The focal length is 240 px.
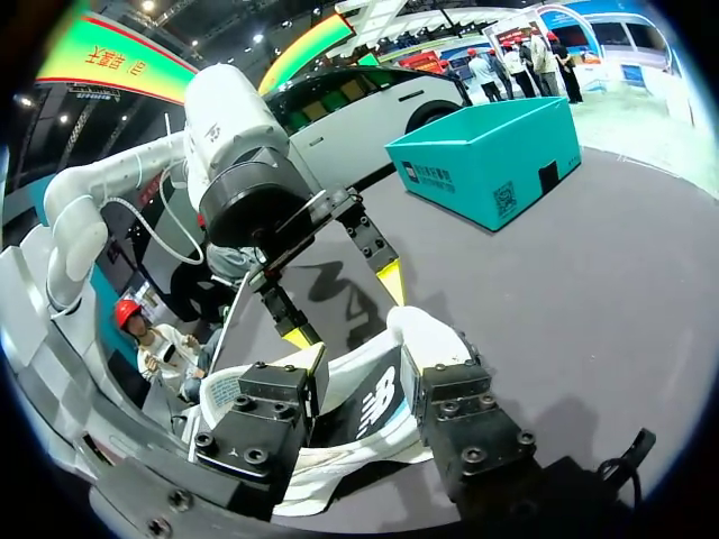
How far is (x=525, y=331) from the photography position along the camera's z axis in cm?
18.2

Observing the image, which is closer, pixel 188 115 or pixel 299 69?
pixel 188 115

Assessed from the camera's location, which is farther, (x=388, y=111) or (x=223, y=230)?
(x=388, y=111)

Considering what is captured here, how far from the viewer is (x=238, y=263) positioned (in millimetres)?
1658

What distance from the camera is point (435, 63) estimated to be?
15.361 feet

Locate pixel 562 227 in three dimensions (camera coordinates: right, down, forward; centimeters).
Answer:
(27.4, -4.3, 23.9)

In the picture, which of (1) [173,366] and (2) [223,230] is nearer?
(2) [223,230]

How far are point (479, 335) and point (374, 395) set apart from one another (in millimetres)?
129

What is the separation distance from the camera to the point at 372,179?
2.49 m

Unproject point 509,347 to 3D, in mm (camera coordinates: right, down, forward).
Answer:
(138, 83, 182)

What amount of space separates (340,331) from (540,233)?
0.32m

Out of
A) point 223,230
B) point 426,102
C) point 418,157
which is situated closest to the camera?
point 223,230

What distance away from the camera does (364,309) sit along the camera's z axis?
0.34 meters

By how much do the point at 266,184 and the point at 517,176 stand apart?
1.081 ft

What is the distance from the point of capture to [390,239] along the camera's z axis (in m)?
0.47

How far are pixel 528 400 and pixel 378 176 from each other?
256.0 centimetres

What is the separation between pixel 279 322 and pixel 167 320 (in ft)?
14.92

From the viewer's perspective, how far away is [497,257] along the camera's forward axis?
278 millimetres

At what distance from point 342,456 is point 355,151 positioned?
8.290ft

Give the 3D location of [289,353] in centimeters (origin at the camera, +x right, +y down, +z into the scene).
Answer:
(-11.7, 15.1, 34.8)

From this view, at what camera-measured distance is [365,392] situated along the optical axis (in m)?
0.15

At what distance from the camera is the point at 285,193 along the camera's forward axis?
158mm

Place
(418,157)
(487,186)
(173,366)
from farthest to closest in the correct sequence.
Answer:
(173,366)
(418,157)
(487,186)
